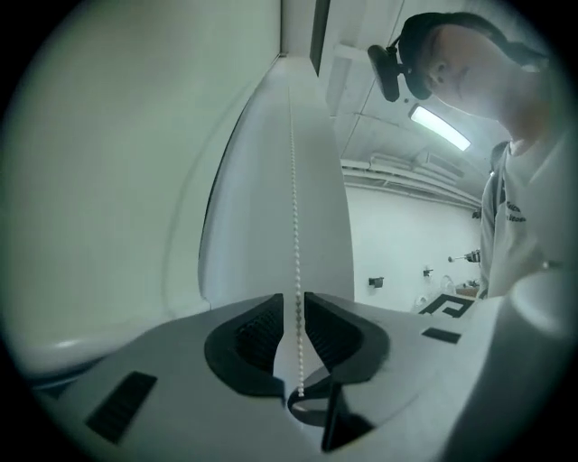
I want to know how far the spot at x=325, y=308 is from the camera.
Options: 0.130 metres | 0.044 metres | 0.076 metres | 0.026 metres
0.076 metres
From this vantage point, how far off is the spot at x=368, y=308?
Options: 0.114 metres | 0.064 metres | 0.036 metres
0.064 metres
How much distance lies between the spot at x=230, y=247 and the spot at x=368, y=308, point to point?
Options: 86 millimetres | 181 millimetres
181 millimetres
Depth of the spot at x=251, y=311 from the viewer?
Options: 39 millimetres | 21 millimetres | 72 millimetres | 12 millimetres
72 millimetres
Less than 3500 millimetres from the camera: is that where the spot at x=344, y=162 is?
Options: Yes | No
Yes
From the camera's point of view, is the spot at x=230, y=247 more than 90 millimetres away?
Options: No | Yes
Yes
